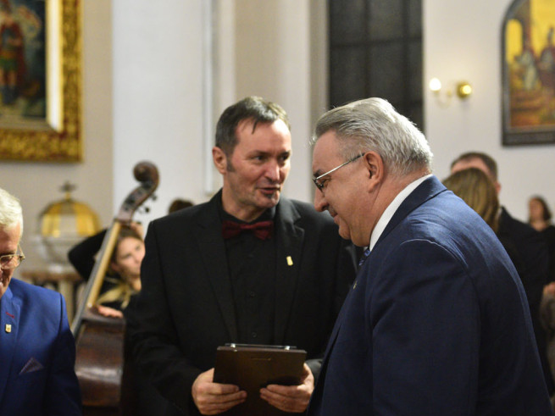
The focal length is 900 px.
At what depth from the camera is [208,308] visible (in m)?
2.67

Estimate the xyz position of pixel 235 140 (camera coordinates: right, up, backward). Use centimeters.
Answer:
(-12, 20, -264)

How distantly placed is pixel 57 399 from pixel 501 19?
27.4 feet

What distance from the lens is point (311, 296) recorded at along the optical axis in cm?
268

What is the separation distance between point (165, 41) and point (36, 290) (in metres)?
4.29

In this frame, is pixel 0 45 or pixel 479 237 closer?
pixel 479 237

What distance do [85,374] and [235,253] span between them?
1539mm

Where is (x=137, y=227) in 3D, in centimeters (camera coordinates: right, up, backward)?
(-74, -10, -476)

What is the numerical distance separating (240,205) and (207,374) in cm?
53

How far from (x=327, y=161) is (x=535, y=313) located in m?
2.24

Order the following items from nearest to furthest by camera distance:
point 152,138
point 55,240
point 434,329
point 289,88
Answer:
point 434,329 < point 152,138 < point 55,240 < point 289,88

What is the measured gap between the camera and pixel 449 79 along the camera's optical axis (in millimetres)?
10107

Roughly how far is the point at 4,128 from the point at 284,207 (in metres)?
7.37

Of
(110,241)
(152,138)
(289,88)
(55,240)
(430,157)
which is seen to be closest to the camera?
(430,157)

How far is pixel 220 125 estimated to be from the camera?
2.71 m

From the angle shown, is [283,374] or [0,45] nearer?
[283,374]

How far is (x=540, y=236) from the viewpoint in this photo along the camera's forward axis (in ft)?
14.5

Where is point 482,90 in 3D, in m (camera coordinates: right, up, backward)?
(2.25, 1.29, -9.95)

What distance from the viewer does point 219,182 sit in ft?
25.5

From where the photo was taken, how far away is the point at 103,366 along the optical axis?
3973 mm

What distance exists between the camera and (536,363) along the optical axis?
190 cm

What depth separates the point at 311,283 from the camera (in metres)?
2.69
